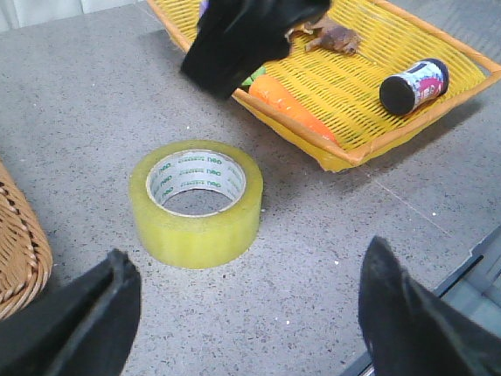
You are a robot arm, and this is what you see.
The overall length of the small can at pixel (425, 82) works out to 3.4 inches.
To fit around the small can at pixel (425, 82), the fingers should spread 1.6 inches.
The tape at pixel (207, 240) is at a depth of 12.9 inches.
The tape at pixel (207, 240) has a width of 3.9 inches.
